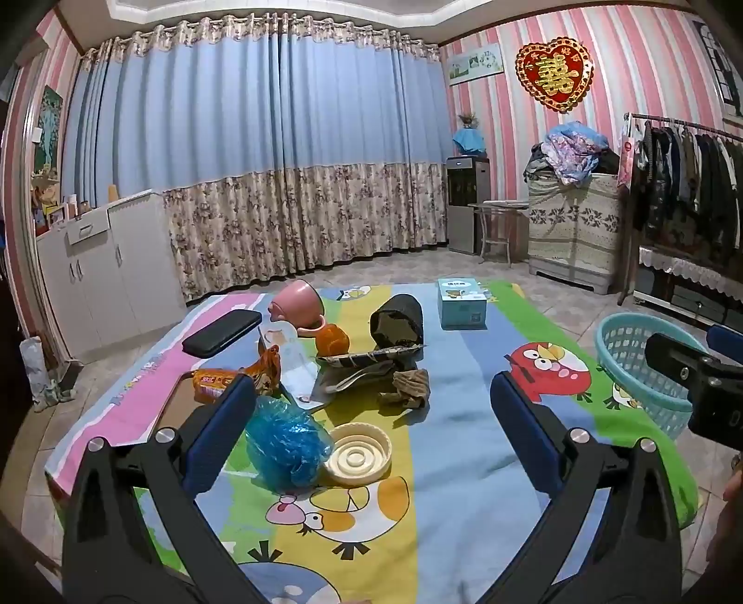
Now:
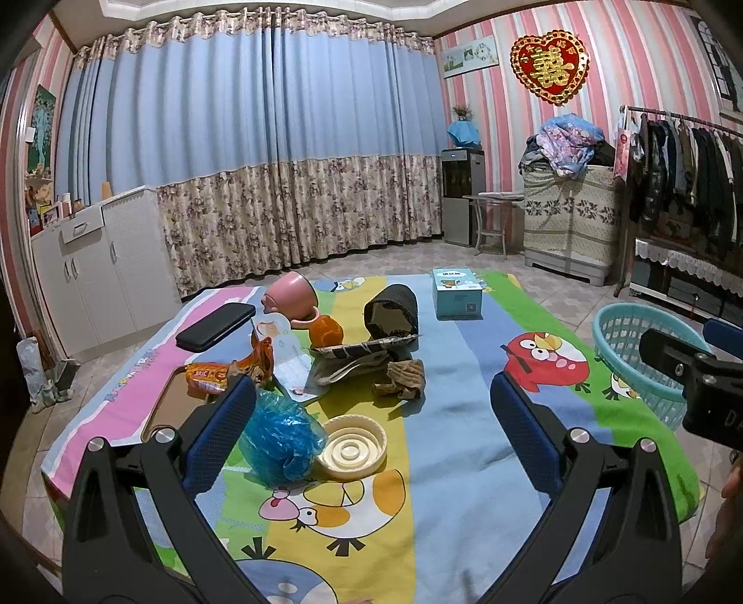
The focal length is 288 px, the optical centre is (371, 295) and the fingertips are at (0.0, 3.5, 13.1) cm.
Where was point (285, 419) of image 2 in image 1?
[294, 427]
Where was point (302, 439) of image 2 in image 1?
[309, 446]
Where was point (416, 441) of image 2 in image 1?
[420, 448]
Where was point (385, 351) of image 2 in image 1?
[391, 361]
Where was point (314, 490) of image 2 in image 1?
[320, 496]
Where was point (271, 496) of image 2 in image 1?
[278, 501]
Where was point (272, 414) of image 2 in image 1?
[281, 422]
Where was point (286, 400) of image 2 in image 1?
[294, 408]
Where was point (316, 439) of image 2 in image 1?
[323, 446]
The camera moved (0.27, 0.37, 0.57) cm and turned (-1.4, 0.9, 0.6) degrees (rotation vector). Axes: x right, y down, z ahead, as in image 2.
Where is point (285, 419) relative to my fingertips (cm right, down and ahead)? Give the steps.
Same point in image 1: (294, 427)
Lens distortion: too large to triangulate
Depth by eye ≈ 18.1 cm
Right of the camera ≈ -5.9 cm
Down from the camera ≈ 8.7 cm
From the fingertips = (right, down, depth) - fingertips = (-5.9, 8.7, 18.1) - (0.0, 3.5, 13.1) = (-5.9, 5.2, 5.0) cm
Between the fingers? no
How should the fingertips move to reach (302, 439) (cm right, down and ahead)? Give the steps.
Same point in image 1: (309, 446)
Lens distortion: too large to triangulate
Depth by eye ≈ 17.3 cm
Right of the camera ≈ -4.7 cm
Down from the camera ≈ 9.7 cm
From the fingertips = (right, down, depth) - fingertips = (-4.7, 9.7, 17.3) - (0.0, 3.5, 13.1) = (-4.7, 6.2, 4.2) cm
Between the fingers? no
